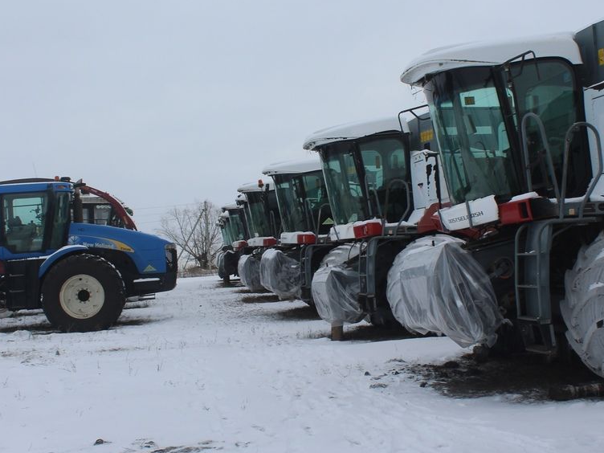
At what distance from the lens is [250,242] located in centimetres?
1827

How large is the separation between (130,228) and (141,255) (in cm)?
126

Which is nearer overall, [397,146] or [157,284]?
[397,146]

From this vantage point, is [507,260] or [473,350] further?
[473,350]

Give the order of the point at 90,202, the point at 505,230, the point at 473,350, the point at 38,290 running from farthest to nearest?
the point at 90,202 → the point at 38,290 → the point at 473,350 → the point at 505,230

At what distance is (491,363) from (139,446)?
3879 millimetres

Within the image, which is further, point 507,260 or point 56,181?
point 56,181

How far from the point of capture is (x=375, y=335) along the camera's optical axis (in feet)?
33.4

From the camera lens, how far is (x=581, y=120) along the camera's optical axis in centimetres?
629

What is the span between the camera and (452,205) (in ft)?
23.1

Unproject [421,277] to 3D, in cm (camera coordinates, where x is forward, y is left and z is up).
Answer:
(593, -99, -42)

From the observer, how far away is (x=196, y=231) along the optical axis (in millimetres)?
66968

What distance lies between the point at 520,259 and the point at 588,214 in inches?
26.1

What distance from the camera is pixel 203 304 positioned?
17.9 meters

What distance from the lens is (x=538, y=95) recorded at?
626 cm

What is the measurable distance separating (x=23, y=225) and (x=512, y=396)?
391 inches

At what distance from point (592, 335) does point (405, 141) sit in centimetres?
590

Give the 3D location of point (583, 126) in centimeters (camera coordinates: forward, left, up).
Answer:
(614, -245, 87)

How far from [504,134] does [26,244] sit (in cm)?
952

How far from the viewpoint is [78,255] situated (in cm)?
1243

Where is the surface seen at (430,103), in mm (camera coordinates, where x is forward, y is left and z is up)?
(6697, -1220, 1167)

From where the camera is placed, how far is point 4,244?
12.9 metres

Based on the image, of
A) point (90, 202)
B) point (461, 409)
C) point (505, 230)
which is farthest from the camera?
point (90, 202)
